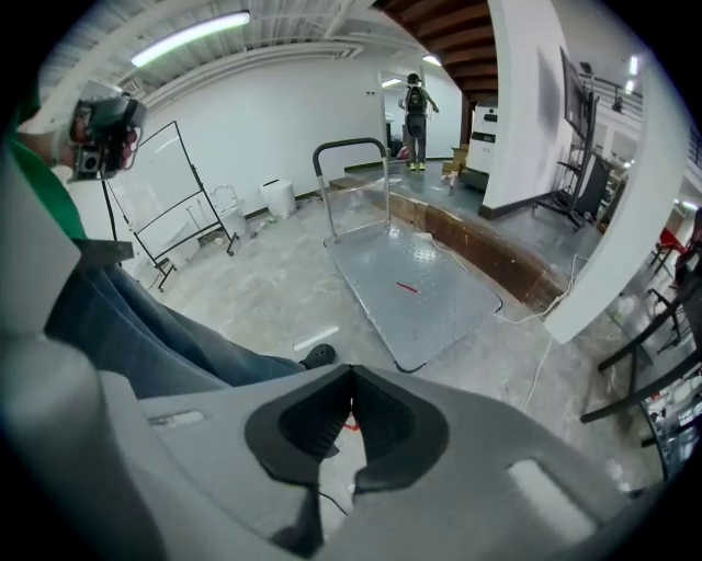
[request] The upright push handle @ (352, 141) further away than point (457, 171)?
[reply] nope
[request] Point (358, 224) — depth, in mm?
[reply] Around 1819 mm.
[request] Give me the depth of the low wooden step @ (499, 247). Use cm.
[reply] That's 87.2 cm.
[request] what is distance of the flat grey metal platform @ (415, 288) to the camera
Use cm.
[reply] Maybe 82.2 cm.
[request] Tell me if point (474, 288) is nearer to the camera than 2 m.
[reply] yep
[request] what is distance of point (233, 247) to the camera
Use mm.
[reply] About 1942 mm from the camera.
